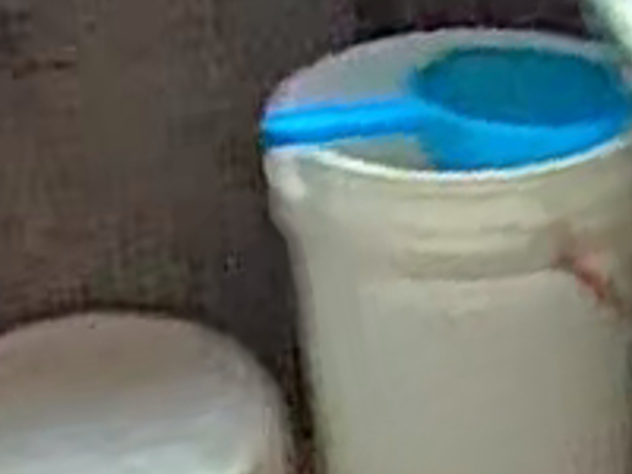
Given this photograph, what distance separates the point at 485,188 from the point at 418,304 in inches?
3.89

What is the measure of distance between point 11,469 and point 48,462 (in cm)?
2.9

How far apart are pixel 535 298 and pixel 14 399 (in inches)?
18.76

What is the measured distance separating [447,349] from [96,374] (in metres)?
0.364

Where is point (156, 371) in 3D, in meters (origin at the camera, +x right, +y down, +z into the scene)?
(-0.135, 0.115, 1.655)

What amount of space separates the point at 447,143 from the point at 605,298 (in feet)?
0.559

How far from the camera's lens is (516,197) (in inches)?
52.57

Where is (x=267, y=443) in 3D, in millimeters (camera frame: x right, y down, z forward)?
(-38, 161, 1505)

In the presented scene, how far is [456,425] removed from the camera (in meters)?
1.484

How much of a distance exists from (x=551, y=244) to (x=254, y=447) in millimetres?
309

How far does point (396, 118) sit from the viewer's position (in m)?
1.489

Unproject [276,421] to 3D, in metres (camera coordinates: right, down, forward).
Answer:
(-0.031, 0.148, 1.542)

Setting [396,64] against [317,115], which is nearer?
[317,115]

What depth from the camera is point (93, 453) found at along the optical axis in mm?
1526

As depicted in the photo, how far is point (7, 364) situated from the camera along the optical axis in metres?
1.705

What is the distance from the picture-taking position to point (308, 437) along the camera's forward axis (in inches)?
60.48

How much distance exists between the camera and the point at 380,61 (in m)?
1.552

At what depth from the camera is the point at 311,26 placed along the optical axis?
1.971 meters

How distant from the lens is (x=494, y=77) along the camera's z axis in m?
1.597
